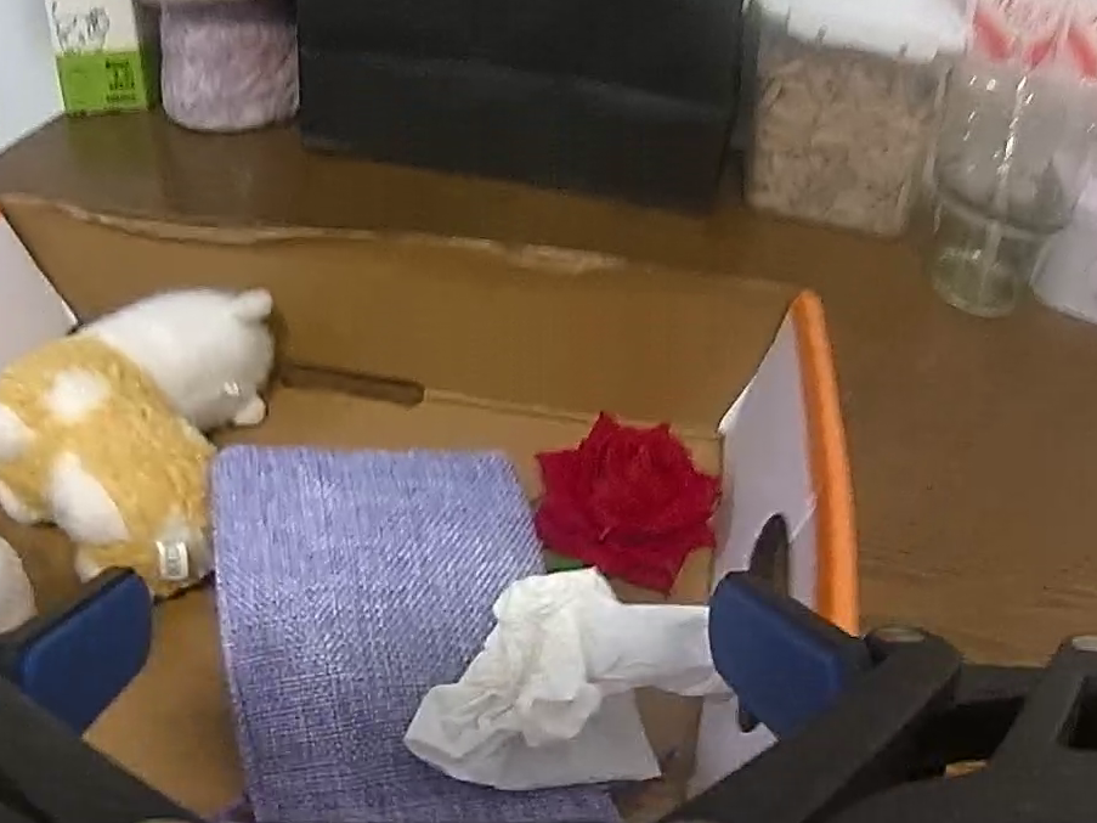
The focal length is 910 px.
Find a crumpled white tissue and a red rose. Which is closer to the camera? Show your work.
Crumpled white tissue: at (553, 683), depth: about 21.1 cm
Red rose: at (628, 496), depth: about 26.9 cm
Compare the depths: 21.1 < 26.9
Closer: crumpled white tissue
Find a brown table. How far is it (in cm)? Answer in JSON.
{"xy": [1039, 522], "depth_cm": 28.9}
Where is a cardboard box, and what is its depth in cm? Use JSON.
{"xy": [819, 410], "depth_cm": 23.8}
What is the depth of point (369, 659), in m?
0.23
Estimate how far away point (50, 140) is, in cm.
59.3
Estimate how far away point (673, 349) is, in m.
0.31
